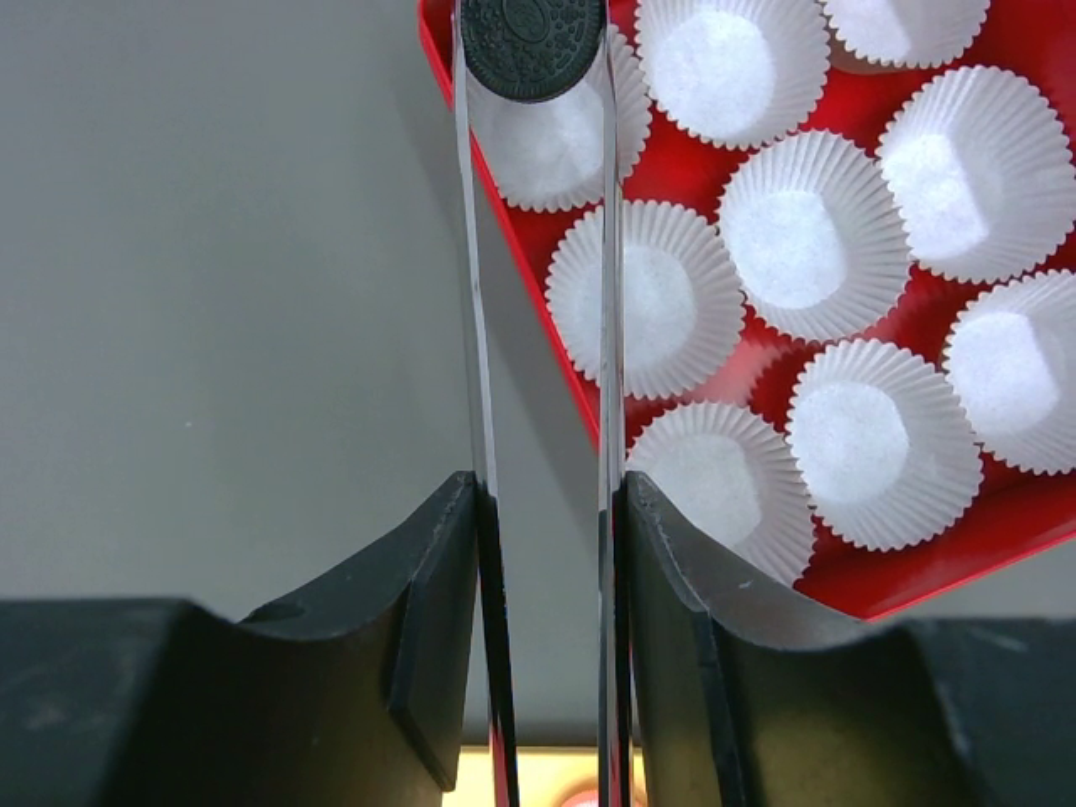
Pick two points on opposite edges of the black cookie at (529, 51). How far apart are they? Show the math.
Physical size: about 2.8 cm
Endpoints: (464, 51), (597, 51)
Size in pixels = 597 - 464 = 133 px
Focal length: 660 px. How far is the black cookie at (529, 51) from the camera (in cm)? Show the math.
Depth = focal length * physical size / size in pixels = 660 * 2.8 / 133 = 13.9 cm
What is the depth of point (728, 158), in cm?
26.4
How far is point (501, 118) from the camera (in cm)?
25.5
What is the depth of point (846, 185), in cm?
25.0
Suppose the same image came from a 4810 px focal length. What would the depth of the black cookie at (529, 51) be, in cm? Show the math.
Depth = focal length * physical size / size in pixels = 4810 * 2.8 / 133 = 101.3 cm
